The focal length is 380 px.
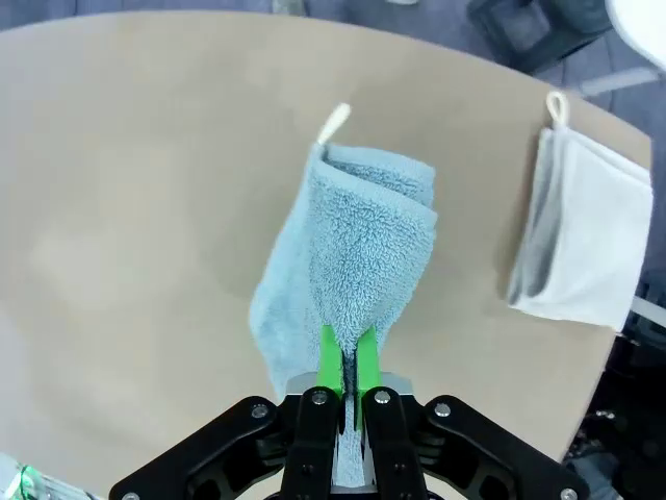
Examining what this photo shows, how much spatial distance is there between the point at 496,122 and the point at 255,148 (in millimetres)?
224

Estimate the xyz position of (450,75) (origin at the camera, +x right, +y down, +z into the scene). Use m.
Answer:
(0.106, -0.168, 0.309)

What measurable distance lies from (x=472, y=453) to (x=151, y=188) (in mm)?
324

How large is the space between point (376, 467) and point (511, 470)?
0.034m

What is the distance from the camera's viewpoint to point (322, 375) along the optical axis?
11.9cm

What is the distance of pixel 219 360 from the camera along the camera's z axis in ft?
1.134

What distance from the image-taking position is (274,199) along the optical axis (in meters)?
0.321

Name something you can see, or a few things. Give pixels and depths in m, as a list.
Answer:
- cream towel (578, 240): 0.307 m
- blue towel (354, 234): 0.132 m

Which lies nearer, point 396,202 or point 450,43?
point 396,202

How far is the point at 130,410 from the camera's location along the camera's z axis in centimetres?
35.2

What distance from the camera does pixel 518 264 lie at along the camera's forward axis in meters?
0.345

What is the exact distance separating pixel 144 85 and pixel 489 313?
0.398 metres

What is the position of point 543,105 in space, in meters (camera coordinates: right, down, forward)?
(0.210, -0.153, 0.318)

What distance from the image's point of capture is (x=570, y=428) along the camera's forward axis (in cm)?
39.6

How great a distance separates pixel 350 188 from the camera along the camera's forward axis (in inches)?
5.15

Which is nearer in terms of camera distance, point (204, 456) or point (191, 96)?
point (204, 456)

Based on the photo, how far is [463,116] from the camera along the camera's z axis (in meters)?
0.317

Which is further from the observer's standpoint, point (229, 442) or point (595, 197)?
point (595, 197)
